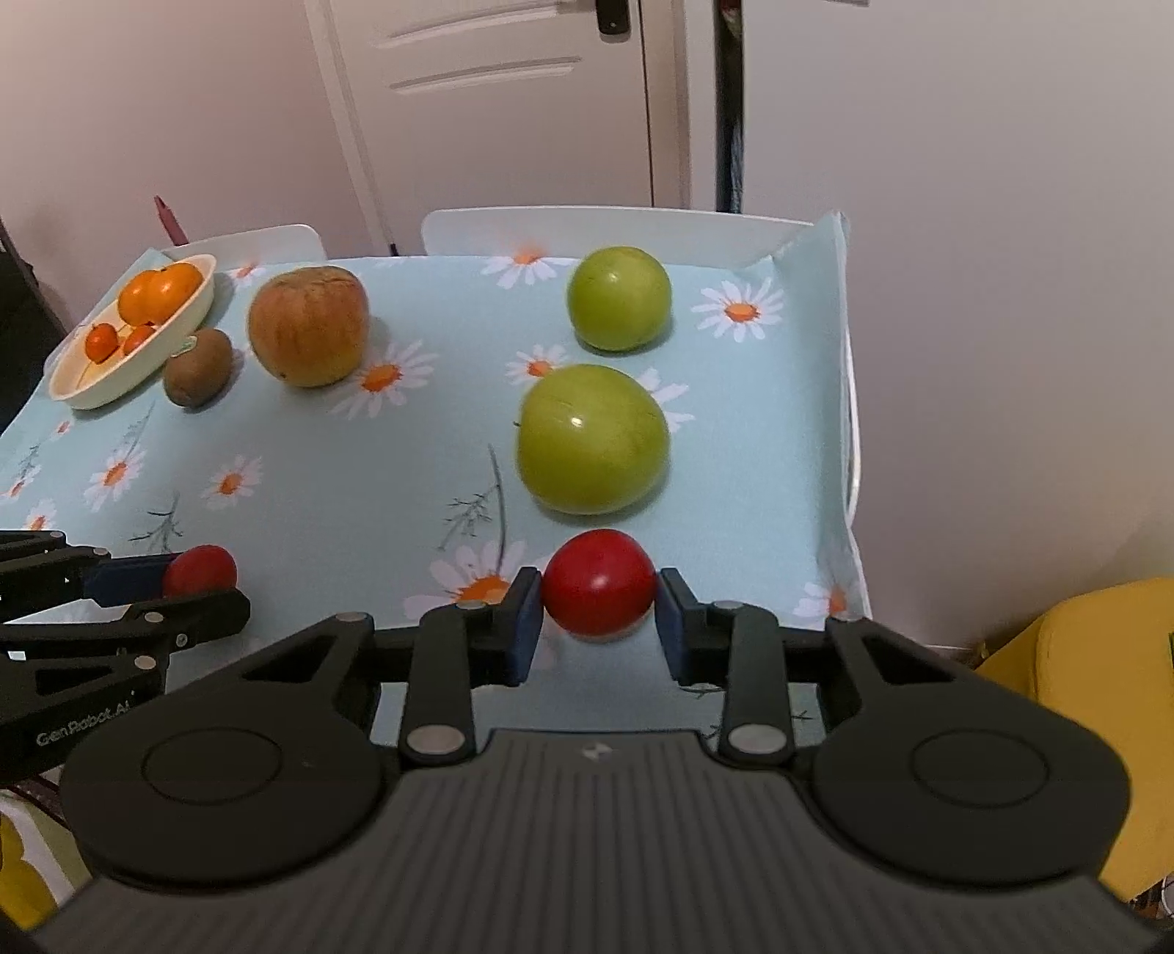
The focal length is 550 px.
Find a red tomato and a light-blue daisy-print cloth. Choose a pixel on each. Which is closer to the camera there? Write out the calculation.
Red tomato: pixel (601, 581), depth: about 13.5 cm
Light-blue daisy-print cloth: pixel (352, 494), depth: about 23.2 cm
Comparison: 13.5 < 23.2
Closer: red tomato
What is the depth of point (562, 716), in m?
0.161
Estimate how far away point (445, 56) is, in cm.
100.3
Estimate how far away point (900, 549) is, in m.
0.595
